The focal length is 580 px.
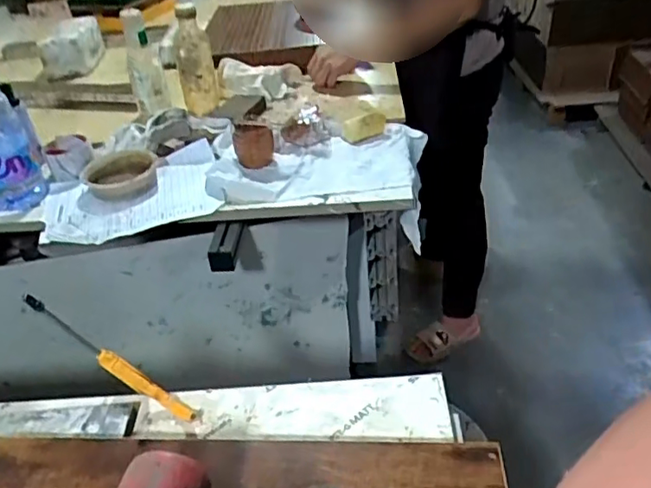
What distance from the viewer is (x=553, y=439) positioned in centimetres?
144.3

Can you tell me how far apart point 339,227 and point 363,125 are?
0.198 m

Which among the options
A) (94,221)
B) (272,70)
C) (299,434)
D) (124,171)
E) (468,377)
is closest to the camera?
(299,434)

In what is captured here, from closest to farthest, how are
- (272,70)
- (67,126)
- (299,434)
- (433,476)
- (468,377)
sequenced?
1. (433,476)
2. (299,434)
3. (272,70)
4. (67,126)
5. (468,377)

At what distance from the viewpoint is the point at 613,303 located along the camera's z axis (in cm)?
175.9

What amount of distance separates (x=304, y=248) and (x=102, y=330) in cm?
44.2

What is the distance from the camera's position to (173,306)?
46.45 inches

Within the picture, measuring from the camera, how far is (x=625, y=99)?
7.326 ft

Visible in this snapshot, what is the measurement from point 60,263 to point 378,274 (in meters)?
0.572

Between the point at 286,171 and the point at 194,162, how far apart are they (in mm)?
177

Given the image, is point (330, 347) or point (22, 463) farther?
point (330, 347)

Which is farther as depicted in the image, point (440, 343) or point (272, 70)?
point (440, 343)

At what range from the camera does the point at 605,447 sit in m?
0.353

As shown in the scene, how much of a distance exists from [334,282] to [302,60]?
0.474 meters

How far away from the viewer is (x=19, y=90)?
1.229 m

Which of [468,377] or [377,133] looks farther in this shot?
[468,377]

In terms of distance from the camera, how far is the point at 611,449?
0.349 meters

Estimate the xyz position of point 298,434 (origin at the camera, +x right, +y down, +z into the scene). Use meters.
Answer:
(-0.025, 0.178, 0.539)

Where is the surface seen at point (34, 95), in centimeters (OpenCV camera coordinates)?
(-63.5, -32.4, 126.4)

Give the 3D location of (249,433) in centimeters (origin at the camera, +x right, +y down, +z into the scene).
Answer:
(-7.2, 17.9, 54.6)

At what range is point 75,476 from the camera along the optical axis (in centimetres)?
49.9

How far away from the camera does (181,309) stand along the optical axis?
1191mm

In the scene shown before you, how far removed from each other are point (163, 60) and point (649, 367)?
1507 mm
